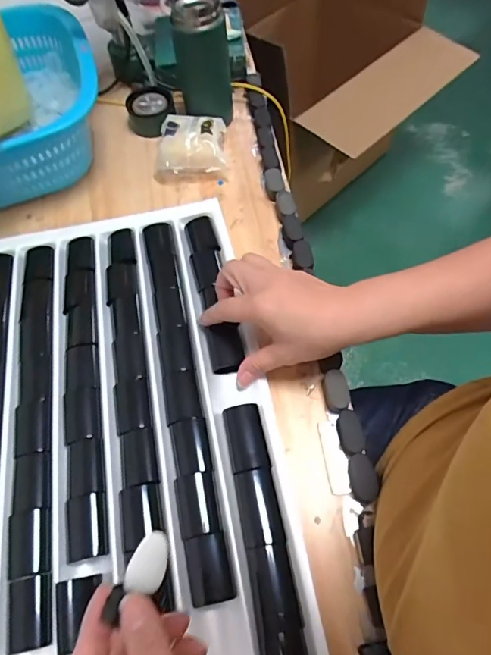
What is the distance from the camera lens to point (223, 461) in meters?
0.384

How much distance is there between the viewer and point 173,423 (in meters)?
0.396

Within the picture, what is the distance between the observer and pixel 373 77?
1308 millimetres

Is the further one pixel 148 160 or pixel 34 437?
pixel 148 160

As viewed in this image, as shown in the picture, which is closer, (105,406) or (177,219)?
(105,406)

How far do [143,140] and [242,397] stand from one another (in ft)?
1.312

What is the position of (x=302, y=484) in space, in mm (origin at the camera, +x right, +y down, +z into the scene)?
(48, 132, 378)

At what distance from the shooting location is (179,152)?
0.547 metres

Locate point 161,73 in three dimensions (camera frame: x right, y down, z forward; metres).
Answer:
(-0.117, -0.354, 0.630)

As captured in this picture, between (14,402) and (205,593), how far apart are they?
237 millimetres

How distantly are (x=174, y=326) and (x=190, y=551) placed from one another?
0.200 m

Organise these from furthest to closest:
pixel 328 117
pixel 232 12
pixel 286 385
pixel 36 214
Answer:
1. pixel 328 117
2. pixel 232 12
3. pixel 36 214
4. pixel 286 385

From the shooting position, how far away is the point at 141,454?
0.382 m

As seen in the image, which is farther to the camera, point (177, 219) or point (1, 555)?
point (177, 219)

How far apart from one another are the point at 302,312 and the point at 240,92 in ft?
1.372

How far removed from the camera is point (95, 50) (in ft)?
2.226

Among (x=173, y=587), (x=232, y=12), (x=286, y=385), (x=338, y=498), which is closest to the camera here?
(x=173, y=587)

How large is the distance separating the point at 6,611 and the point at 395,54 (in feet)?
4.684

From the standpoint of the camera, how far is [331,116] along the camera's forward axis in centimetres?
147.1

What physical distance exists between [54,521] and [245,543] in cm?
15.5

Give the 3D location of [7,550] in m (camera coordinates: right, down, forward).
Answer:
(-0.187, 0.175, 0.355)

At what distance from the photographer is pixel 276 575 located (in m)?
0.344

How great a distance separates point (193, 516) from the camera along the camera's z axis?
357 millimetres
